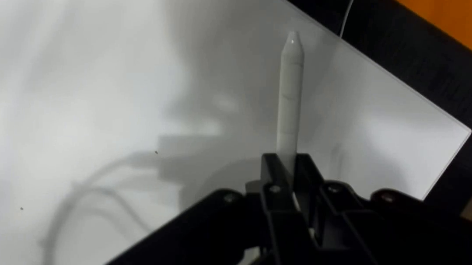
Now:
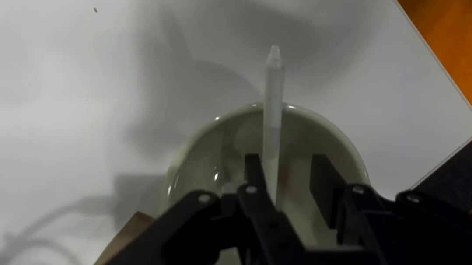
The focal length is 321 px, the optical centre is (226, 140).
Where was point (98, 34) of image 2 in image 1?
[163, 167]
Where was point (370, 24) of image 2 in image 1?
[357, 87]
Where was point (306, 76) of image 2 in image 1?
[320, 142]
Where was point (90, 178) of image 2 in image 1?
hidden
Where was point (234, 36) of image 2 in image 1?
[258, 133]
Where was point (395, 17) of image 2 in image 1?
[375, 75]
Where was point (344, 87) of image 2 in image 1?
[351, 139]
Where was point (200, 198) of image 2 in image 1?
on the gripper
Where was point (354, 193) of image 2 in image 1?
on the gripper
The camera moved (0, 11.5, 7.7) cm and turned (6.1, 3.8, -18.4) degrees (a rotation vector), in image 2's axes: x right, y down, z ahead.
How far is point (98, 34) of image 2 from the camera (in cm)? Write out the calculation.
Match in image 1: (163, 167)
Lens distortion: small
With the camera's turn undone = (163, 167) rotated by (-6.1, -3.8, 18.4) degrees = (129, 177)
Shift in y = 177 - 34 = 143 px
Pixels from centre = 177 - 140 = 37 px
Depth = (focal length * move down - pixels from centre * move ahead) / shift = (321 * 11.5 - 37 * 7.7) / 143 = (3691.5 - 284.9) / 143 = 3406.6 / 143 = 23.8 cm
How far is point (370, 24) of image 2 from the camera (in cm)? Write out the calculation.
Match in image 1: (357, 87)
Lens distortion: small
With the camera's turn undone = (357, 87) rotated by (-6.1, -3.8, 18.4) degrees = (337, 161)
Shift in y = 161 - 24 = 137 px
Pixels from centre = 161 - 140 = 21 px
Depth = (focal length * move down - pixels from centre * move ahead) / shift = (321 * 11.5 - 21 * 7.7) / 137 = (3691.5 - 161.7) / 137 = 3529.8 / 137 = 25.8 cm
